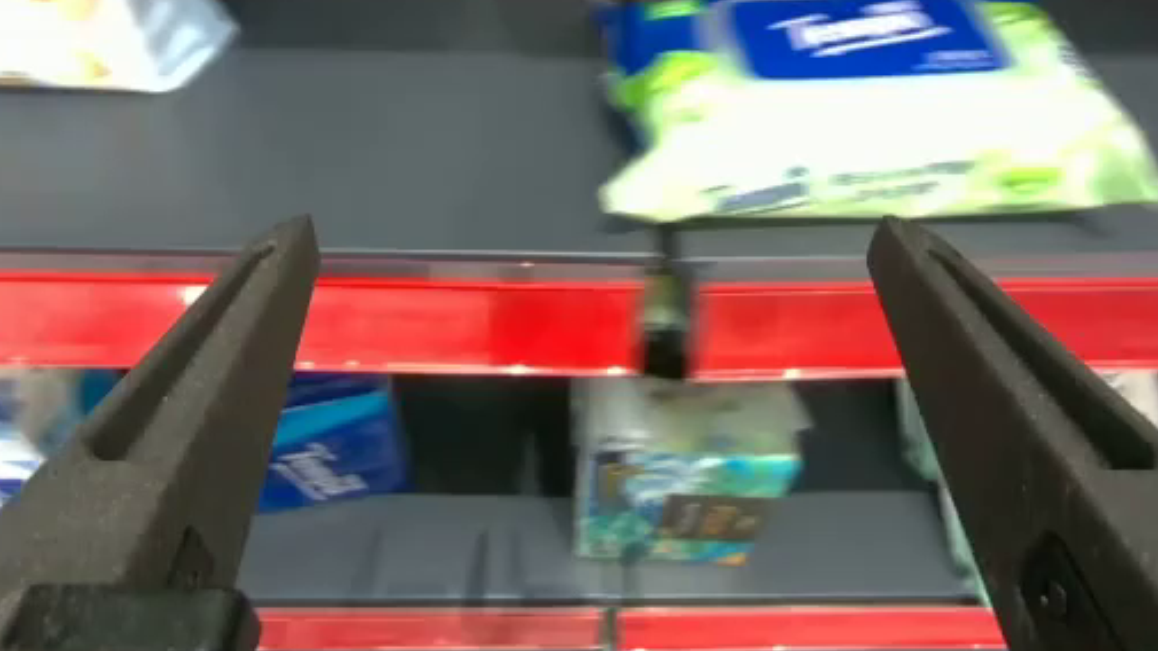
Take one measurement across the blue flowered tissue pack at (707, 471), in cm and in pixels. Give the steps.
Real size ≈ 14.0 cm
Opposite edges: (579, 468), (796, 474)
Apparent size = sqrt((796 - 579)^2 + (474 - 468)^2) = 217 px
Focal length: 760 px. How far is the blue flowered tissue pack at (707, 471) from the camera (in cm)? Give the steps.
Depth = focal length * real size / apparent size = 760 * 14.0 / 217 = 49.0 cm
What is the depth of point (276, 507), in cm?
64.7
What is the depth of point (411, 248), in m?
0.292
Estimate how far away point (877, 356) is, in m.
0.297
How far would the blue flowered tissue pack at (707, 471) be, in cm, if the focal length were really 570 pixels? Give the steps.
Depth = focal length * real size / apparent size = 570 * 14.0 / 217 = 36.8 cm
